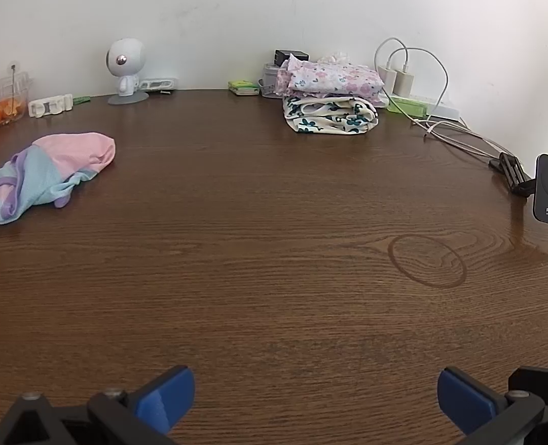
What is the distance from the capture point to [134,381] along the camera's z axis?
0.205 meters

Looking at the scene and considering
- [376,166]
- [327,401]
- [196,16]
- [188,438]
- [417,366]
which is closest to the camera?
[188,438]

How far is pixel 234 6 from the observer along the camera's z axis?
70.0 centimetres

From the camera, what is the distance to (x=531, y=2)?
67.2cm

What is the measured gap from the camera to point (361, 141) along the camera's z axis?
22.53 inches

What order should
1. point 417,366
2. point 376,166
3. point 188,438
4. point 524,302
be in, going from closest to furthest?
point 188,438 < point 417,366 < point 524,302 < point 376,166

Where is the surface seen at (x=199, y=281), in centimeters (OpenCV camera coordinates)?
(-5.7, 4.4, 28.3)

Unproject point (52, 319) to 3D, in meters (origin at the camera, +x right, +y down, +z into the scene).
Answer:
(-0.167, 0.064, 0.239)

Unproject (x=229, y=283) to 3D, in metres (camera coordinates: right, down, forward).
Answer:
(-0.034, 0.046, 0.284)

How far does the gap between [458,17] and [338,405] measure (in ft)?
2.884

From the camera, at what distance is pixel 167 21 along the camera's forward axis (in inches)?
27.60

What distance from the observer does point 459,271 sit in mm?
317

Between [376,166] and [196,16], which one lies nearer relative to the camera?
[376,166]

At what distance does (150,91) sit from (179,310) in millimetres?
648

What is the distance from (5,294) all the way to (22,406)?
0.240 meters

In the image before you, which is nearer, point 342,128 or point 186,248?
point 186,248

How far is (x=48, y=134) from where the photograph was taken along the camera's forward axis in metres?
0.558

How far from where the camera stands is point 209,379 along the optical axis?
0.693ft

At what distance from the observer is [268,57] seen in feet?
2.519

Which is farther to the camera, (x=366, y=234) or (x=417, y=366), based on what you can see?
(x=366, y=234)

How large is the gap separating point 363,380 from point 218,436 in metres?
0.096

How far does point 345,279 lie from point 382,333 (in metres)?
0.061

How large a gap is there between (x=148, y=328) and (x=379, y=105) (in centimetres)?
52.2
